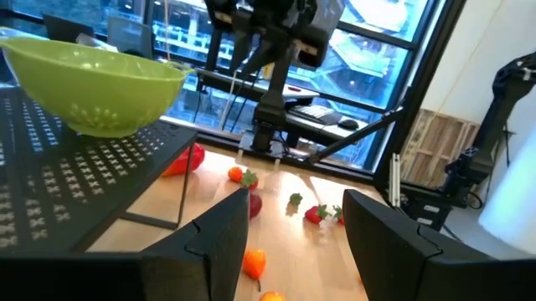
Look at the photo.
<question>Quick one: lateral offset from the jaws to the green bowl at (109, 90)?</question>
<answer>Left 138 mm.</answer>
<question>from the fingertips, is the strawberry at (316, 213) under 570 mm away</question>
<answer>Yes.</answer>
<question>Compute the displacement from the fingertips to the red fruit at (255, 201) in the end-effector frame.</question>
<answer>Left 36 mm, down 180 mm, forward 312 mm.</answer>
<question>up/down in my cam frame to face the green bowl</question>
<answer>Up.</answer>
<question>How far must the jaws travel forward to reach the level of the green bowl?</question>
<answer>Around 120 mm.</answer>
